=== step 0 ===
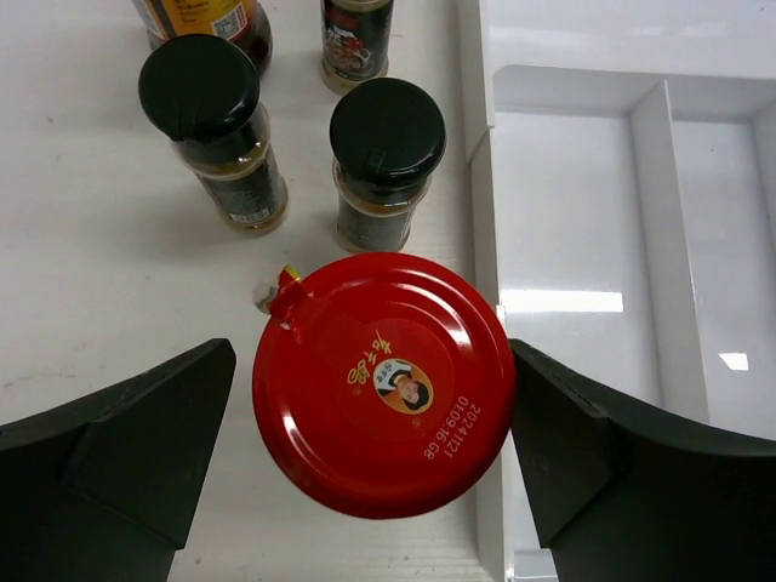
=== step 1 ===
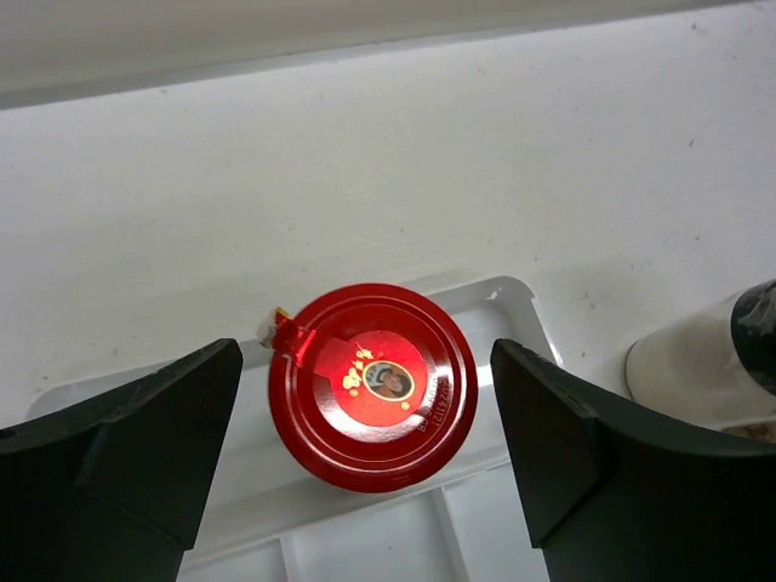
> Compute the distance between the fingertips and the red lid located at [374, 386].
0.5 in
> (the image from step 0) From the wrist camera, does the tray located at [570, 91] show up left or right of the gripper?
Right
